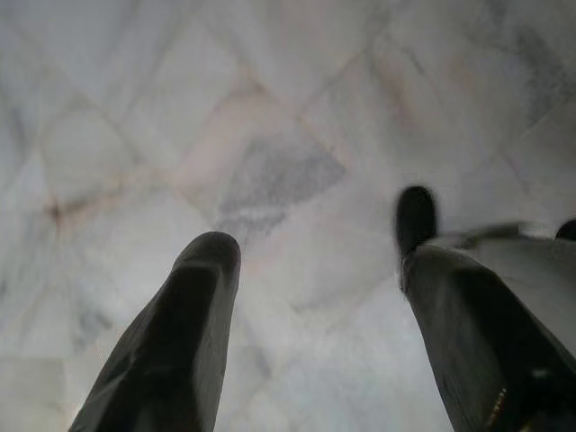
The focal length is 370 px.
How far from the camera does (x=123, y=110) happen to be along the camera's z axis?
0.729m

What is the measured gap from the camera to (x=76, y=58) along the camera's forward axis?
2.582 ft

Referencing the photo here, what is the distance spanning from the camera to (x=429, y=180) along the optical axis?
0.623 m

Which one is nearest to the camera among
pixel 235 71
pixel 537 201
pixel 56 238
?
pixel 537 201

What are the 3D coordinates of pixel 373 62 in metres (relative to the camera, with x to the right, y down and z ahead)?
(0.143, -0.265, 0.631)

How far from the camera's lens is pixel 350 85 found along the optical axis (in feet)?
2.093

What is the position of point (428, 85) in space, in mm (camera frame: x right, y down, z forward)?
(235, -221, 618)

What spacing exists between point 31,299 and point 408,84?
0.881 metres

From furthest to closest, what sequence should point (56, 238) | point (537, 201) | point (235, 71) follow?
point (56, 238) → point (235, 71) → point (537, 201)

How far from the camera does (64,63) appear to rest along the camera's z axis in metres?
0.796

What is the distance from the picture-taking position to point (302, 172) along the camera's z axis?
66.0 cm

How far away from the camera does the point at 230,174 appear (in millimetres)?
683

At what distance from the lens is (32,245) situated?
0.779 meters

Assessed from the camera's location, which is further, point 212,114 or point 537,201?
point 212,114

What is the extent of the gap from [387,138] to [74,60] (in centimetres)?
68.4

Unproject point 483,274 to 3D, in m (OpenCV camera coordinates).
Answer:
(0.040, 0.012, 0.076)

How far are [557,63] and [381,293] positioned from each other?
476 mm

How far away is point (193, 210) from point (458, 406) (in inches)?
26.19

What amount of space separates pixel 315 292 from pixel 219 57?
0.469 meters

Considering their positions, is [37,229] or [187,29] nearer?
[187,29]

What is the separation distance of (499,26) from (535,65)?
0.088m

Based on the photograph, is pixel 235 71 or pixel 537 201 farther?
pixel 235 71

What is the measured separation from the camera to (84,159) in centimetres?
75.3
